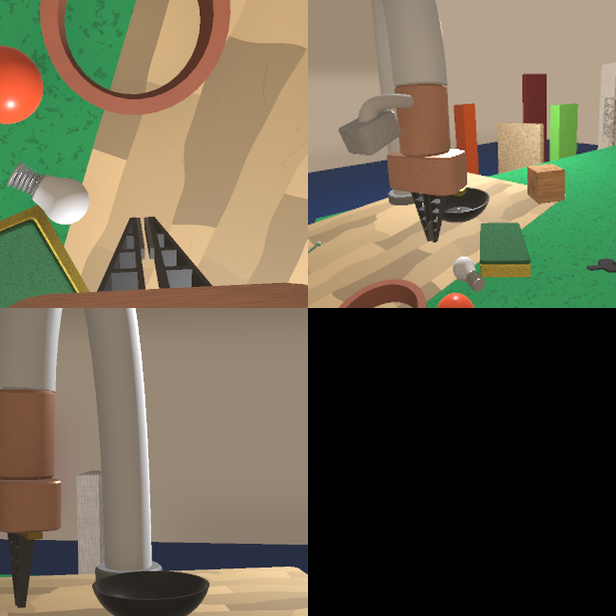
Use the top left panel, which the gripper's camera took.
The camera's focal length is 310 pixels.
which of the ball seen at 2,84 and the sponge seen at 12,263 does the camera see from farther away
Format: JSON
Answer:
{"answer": "sponge"}
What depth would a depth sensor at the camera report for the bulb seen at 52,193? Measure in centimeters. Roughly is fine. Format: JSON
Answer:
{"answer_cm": 17}
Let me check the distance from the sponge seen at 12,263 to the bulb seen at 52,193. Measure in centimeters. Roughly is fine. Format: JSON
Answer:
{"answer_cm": 5}
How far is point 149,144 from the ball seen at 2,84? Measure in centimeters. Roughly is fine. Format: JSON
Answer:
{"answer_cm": 9}
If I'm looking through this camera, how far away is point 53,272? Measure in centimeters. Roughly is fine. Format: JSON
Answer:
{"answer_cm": 19}
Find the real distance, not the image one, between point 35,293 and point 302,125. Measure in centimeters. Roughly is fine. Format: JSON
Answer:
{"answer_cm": 20}
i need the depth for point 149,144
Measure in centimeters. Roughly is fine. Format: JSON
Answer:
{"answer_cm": 20}
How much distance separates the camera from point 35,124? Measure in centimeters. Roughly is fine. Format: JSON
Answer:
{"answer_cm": 18}
